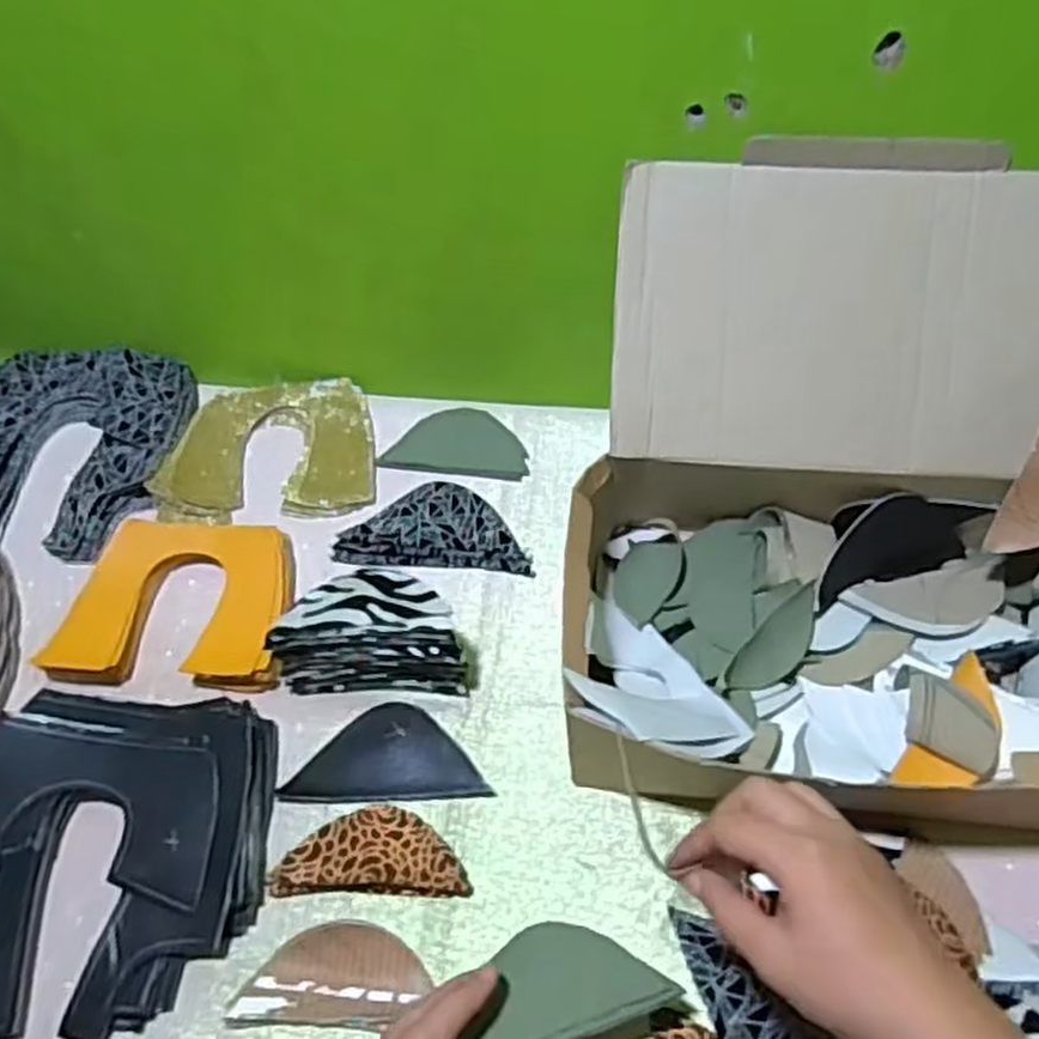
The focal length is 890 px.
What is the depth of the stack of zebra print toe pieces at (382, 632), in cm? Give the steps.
Endpoints: (265, 645), (466, 647)
Real size ≈ 13.4 cm
Size in pixels = √((466 - 265)² + (647 - 645)²) = 201 px
Depth = focal length · real size / size in pixels = 890 · 13.4 / 201 = 59.3 cm
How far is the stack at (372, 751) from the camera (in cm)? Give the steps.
Endpoints: (276, 792), (489, 785)
Real size ≈ 14.0 cm
Size in pixels = √((489 - 276)² + (792 - 785)²) = 213 px
Depth = focal length · real size / size in pixels = 890 · 14.0 / 213 = 58.5 cm
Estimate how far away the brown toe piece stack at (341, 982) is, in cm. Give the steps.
Endpoints: (246, 981), (431, 989)
Real size ≈ 10.5 cm
Size in pixels = √((431 - 246)² + (989 - 981)²) = 185 px
Depth = focal length · real size / size in pixels = 890 · 10.5 / 185 = 50.5 cm
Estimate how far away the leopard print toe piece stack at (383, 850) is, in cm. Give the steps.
Endpoints: (268, 883), (472, 885)
Real size ≈ 12.5 cm
Size in pixels = √((472 - 268)² + (885 - 883)²) = 204 px
Depth = focal length · real size / size in pixels = 890 · 12.5 / 204 = 54.5 cm
